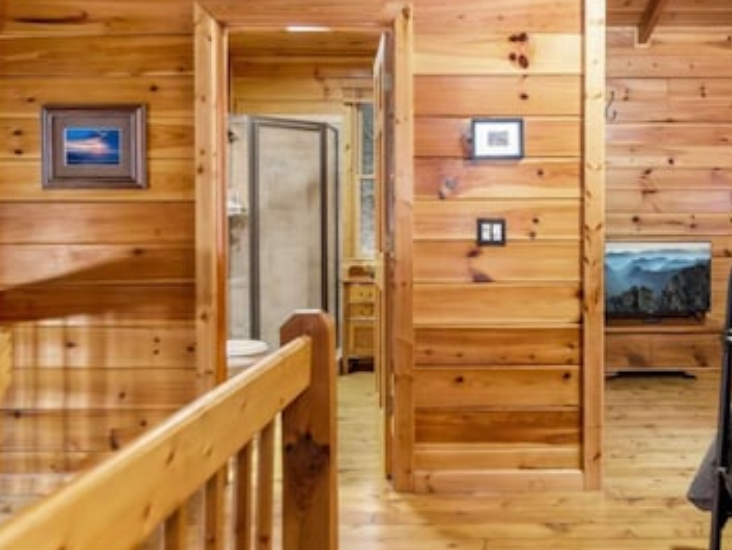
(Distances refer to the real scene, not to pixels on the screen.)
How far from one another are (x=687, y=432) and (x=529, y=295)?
1.44 metres

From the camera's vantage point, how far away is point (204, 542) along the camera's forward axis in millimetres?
1171

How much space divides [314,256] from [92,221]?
2.03 meters

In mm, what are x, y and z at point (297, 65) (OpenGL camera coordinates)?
(-532, 1685, -5236)

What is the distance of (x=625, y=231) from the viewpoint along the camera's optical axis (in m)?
4.77

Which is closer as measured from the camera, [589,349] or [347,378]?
[589,349]

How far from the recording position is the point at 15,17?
9.54 feet

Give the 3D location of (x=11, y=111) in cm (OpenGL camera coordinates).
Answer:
(-146, 70, -297)

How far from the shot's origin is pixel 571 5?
2.52 metres

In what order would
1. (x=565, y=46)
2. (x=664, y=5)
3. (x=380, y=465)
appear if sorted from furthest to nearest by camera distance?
(x=664, y=5)
(x=380, y=465)
(x=565, y=46)

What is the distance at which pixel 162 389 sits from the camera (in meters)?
3.02

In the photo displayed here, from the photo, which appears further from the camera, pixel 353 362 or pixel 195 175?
pixel 353 362

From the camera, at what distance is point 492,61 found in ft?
8.51

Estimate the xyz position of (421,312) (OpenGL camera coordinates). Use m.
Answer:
(0.25, -0.15, -2.76)

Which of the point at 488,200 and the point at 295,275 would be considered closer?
the point at 488,200

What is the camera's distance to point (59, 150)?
2.95m

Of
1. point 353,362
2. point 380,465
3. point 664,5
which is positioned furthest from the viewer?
point 353,362

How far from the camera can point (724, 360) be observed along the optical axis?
6.58 ft

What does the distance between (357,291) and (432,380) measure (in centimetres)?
219

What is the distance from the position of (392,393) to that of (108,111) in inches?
66.5

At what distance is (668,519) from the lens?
94.7 inches

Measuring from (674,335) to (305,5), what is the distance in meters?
3.46

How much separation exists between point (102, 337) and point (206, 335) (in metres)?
0.47
